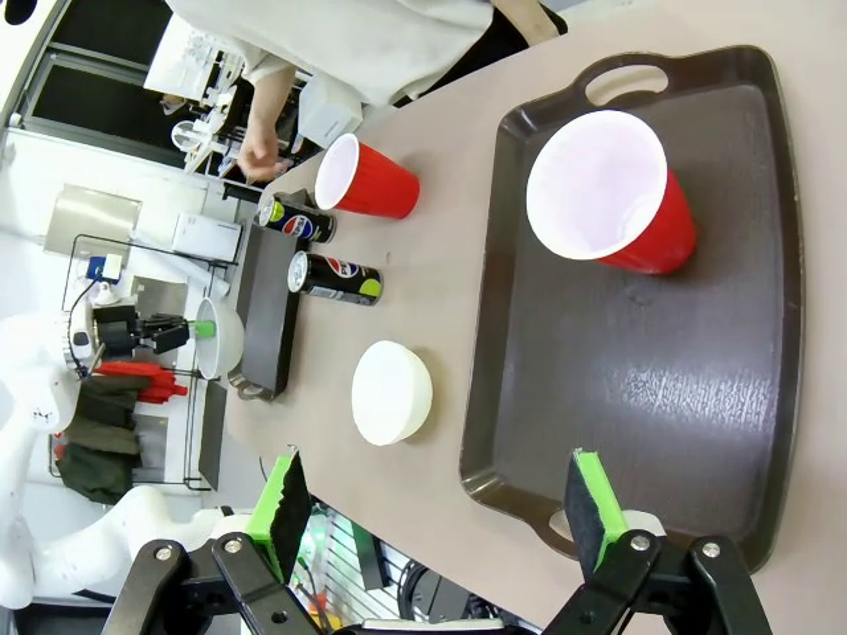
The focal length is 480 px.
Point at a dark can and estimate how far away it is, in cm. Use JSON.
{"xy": [319, 277], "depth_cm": 56.5}
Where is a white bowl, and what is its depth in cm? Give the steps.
Location: (392, 382)
Edges: (392, 341), (392, 442)
Size in the image = 442 − 341 = 101 px
True size ≈ 10.7 cm
Depth = focal length × true size / size in the image = 480 × 10.7 / 101 = 50.9 cm
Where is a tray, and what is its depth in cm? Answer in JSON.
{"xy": [668, 373], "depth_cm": 32.4}
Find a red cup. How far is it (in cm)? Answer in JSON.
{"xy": [360, 181], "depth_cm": 53.2}
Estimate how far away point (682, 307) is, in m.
0.322
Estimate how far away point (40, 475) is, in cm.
349.3
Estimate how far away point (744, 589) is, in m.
0.070
